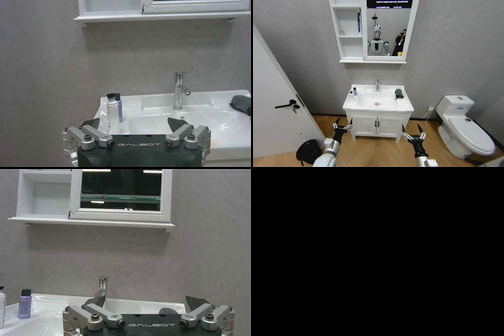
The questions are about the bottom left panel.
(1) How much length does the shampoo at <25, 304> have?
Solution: 12.3 cm.
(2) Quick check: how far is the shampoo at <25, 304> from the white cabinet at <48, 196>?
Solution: 58.0 cm.
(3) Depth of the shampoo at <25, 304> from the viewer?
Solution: 70.7 cm.
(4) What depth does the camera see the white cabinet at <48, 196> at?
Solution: 92.3 cm.
